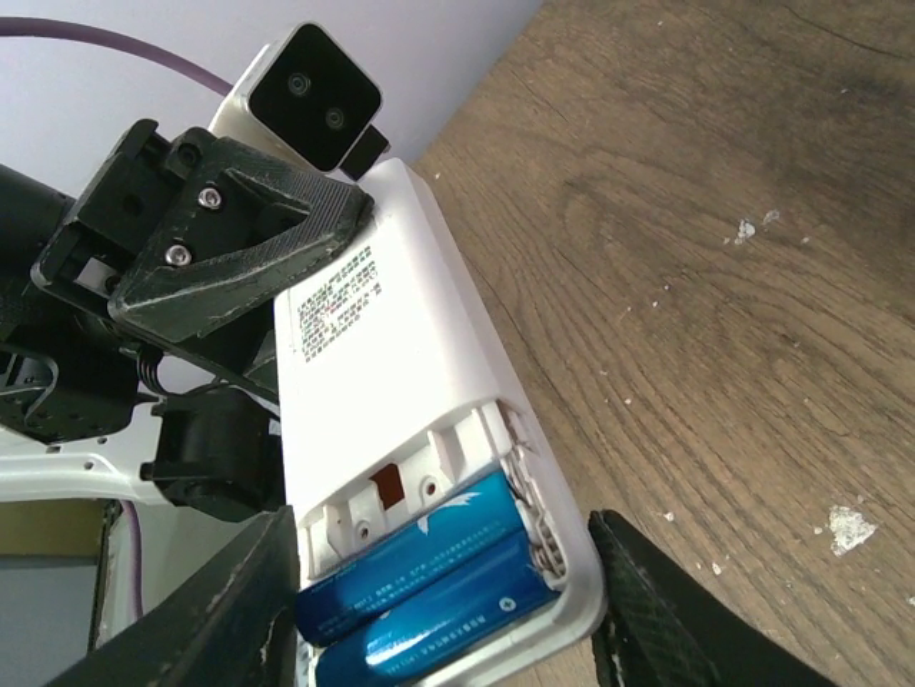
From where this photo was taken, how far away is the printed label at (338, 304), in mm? 131 mm.
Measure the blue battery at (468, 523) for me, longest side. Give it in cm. 3.9 cm.
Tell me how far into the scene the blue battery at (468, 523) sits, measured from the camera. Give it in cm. 8.4 cm.
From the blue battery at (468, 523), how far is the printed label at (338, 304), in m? 0.066 m.
